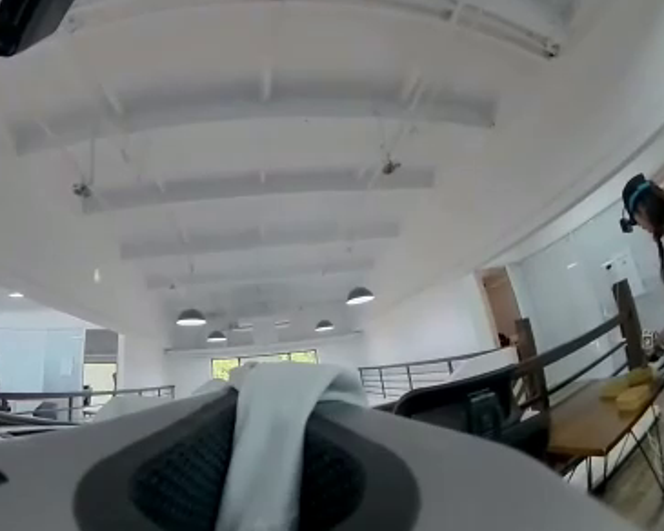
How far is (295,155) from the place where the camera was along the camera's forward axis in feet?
10.611

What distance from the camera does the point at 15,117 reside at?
128.1 cm

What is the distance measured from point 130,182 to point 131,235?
140.7 cm

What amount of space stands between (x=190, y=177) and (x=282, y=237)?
7.069 feet

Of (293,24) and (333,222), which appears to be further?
(333,222)

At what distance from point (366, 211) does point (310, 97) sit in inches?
103.14

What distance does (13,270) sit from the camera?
1663 mm

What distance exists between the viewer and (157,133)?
230.3cm

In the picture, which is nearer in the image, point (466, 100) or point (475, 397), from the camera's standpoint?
point (475, 397)

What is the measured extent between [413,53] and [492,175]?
6.231 ft

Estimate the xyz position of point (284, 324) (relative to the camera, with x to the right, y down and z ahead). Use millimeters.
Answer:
(-1291, 1680, 7603)

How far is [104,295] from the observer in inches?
138.73

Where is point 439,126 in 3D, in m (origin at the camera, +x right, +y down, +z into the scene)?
(1.378, -1.672, 3.222)

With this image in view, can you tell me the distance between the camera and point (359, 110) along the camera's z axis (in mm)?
2648

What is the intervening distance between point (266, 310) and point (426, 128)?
583.0 centimetres

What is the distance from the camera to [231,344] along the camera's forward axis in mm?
7150

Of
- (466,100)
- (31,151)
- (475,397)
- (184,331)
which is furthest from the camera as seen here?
(184,331)

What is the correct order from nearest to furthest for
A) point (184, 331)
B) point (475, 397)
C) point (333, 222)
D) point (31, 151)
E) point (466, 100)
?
point (475, 397), point (31, 151), point (466, 100), point (333, 222), point (184, 331)

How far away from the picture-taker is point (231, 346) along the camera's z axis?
7141mm

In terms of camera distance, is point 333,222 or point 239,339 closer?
point 333,222

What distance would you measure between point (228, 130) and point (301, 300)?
5.642 meters

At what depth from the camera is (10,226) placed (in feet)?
5.245

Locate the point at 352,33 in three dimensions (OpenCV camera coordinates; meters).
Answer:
(0.272, -1.903, 1.927)
